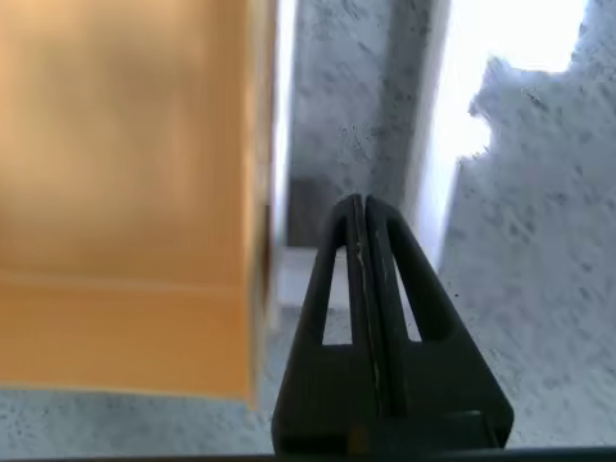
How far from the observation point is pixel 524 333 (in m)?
0.18

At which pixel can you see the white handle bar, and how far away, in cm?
(439, 130), 15.1 cm

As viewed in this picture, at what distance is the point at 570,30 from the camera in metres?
0.14

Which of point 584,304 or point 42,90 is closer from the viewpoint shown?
point 42,90

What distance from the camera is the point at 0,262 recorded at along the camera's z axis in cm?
18.0

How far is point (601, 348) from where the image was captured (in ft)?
0.61

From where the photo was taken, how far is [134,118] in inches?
6.17

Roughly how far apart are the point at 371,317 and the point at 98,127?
130 millimetres

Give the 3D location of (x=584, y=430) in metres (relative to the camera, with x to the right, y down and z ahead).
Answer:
(0.143, 0.103, 0.205)

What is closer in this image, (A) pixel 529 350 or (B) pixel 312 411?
(B) pixel 312 411

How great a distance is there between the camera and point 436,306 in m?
0.09

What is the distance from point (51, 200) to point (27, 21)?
2.55 inches

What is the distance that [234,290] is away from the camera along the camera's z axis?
179 millimetres

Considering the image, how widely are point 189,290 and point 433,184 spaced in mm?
110

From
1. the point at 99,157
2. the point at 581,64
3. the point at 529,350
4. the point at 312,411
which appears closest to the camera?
the point at 312,411

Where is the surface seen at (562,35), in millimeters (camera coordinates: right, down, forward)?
(89, -68, 139)

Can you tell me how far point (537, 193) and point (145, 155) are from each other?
15.4 centimetres

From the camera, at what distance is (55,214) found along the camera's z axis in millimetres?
171
